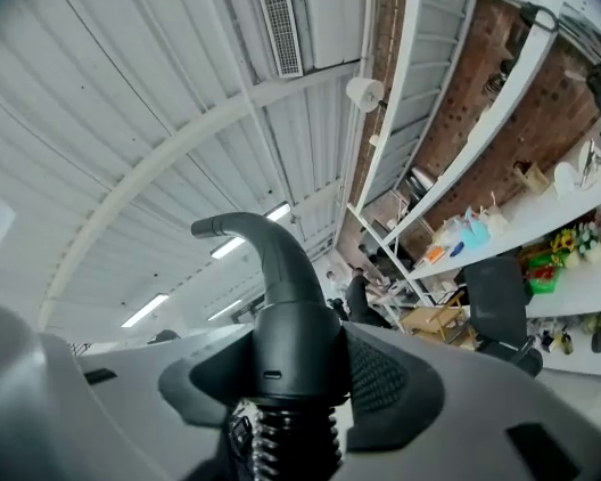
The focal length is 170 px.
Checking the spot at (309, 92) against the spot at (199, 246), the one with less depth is the spot at (309, 92).
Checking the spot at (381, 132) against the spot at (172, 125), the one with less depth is the spot at (381, 132).
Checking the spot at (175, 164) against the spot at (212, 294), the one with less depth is the spot at (175, 164).
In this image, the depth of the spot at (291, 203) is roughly 3.01 m.
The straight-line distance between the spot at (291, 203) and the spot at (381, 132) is 2.23 m.
